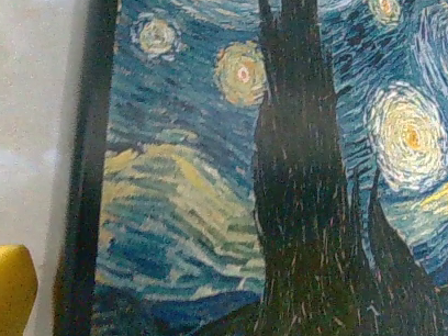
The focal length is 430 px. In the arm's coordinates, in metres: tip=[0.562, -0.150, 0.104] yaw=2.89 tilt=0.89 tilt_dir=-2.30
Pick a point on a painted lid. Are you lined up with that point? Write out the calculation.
Painted lid: pixel (342, 98)
Going straight down, the gripper lands at: (250, 269)
Gap right in the image: about 0.023 m
Gap up in the image: about 0.042 m
Image right, in the arm's axes = (cos(yaw), sin(yaw)) = (cos(2.89), sin(2.89)) = (-0.969, 0.249)
Image up, in the arm's axes = (-sin(yaw), cos(yaw)) = (-0.249, -0.969)
Move = gap right * image right + gap up * image up = 0.023 * (-0.969, 0.249) + 0.042 * (-0.249, -0.969) = (-0.033, -0.035) m
New position = tip + move = (0.562, -0.150) + (-0.033, -0.035) = (0.529, -0.185) m
Distance to move = sqrt((-0.033)^2 + (-0.035)^2) = 0.048 m
Lined up (within 0.02 m)? 0.048 >= 0.02, so no
